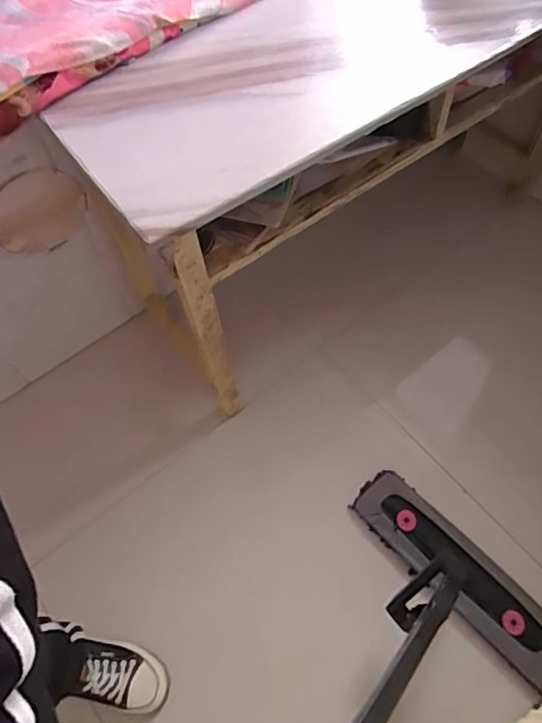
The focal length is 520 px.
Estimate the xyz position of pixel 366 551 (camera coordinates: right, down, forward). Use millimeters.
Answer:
(194, 376, 1089)

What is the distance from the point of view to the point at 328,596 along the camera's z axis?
3.456 feet

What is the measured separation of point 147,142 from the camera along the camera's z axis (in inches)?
29.88

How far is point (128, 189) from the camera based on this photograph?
0.71 meters

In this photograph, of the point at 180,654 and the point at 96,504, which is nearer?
the point at 180,654

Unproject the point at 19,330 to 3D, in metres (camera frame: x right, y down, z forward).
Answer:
(-0.513, -0.068, 1.095)

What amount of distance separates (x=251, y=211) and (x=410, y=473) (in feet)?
2.17

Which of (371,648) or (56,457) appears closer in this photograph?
(371,648)

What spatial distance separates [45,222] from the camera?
1015 millimetres

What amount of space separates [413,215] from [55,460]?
1415mm

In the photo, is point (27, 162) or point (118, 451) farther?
point (118, 451)

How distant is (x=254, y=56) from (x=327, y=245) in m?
1.28

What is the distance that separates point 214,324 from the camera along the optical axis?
919 millimetres

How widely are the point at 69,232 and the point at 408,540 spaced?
0.93 m

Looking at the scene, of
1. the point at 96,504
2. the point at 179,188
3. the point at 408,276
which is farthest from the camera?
the point at 408,276

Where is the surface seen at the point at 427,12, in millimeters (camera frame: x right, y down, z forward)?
(284, -636, 877)

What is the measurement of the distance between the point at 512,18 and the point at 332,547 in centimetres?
106.5

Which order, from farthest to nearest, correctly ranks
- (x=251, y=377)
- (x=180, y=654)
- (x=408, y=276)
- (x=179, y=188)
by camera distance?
(x=408, y=276) > (x=251, y=377) > (x=180, y=654) > (x=179, y=188)

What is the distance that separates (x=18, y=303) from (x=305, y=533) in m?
0.75

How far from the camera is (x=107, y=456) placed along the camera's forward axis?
1175 mm

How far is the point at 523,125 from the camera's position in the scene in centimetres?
135.0

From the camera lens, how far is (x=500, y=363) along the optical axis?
1.85 m

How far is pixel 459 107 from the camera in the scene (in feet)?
3.25
